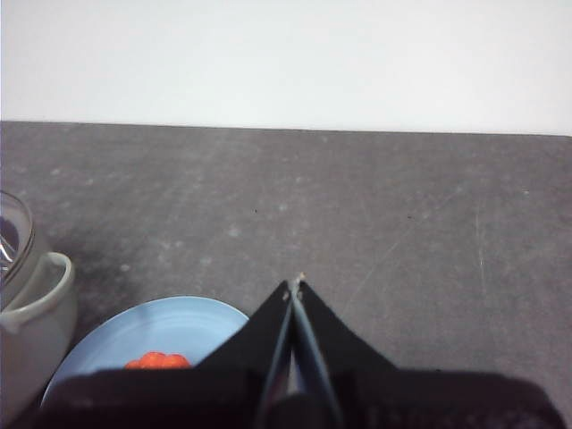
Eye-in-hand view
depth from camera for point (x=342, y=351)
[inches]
It's roughly 3.3 inches from the lens.
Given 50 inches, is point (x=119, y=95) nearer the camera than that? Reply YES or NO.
YES
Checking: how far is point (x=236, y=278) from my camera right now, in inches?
It's about 19.2 inches away.
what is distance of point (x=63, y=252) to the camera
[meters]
I'd estimate 0.526 meters.
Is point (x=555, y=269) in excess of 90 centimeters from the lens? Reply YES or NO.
NO
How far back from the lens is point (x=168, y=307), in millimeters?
I'd estimate 430 millimeters.
